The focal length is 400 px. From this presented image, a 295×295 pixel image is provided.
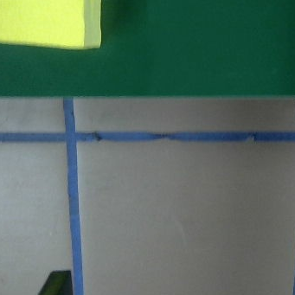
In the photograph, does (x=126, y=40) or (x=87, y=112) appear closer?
(x=126, y=40)

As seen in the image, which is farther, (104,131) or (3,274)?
(3,274)

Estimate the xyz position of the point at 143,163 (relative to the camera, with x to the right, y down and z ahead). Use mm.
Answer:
(-4, 16, 404)

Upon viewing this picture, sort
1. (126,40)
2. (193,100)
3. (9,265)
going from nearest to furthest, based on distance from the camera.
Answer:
(126,40)
(193,100)
(9,265)

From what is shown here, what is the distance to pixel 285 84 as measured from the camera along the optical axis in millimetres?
305

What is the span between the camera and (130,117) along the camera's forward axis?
392 mm

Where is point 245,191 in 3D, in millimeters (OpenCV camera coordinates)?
(100, 45, 406)

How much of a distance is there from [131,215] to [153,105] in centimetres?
11.9

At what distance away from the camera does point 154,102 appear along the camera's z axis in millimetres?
386

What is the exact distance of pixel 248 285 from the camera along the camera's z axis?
43.6 cm

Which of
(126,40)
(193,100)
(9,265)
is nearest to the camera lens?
(126,40)

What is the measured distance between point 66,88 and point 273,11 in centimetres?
17.0

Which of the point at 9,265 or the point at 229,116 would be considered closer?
the point at 229,116

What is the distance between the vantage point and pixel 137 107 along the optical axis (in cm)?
38.9

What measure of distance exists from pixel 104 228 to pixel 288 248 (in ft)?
0.640

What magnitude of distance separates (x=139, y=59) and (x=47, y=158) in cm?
16.0

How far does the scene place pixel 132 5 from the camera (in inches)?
11.74

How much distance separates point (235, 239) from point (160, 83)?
202 millimetres

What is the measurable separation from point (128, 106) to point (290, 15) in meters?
0.170

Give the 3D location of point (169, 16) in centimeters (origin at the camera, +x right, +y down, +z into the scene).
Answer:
(1.7, -9.9, 29.8)

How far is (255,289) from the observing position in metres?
0.436

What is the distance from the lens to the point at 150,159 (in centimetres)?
40.3

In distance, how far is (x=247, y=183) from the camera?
0.404m
